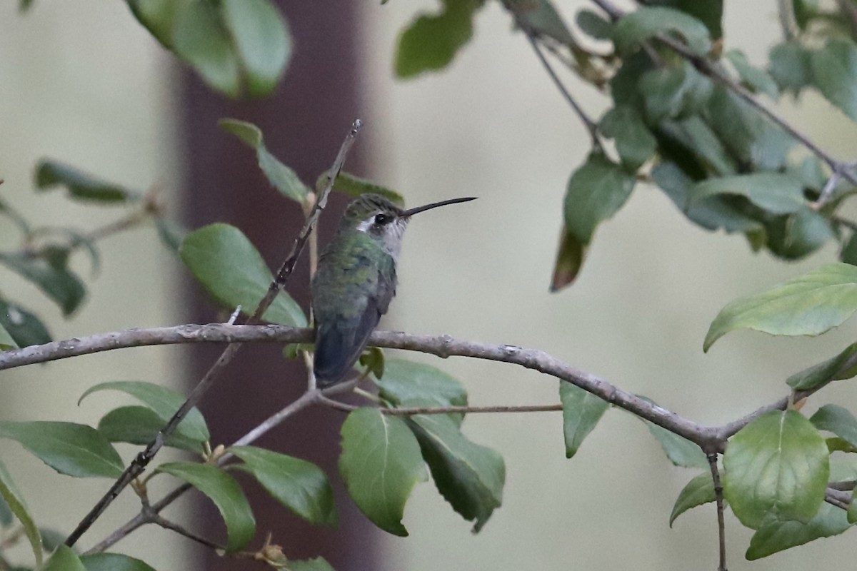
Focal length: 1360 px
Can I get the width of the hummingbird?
0.027 metres
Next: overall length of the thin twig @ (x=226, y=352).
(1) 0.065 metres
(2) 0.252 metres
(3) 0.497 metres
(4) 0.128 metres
(4)
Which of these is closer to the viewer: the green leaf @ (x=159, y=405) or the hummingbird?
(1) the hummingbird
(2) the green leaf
(2)
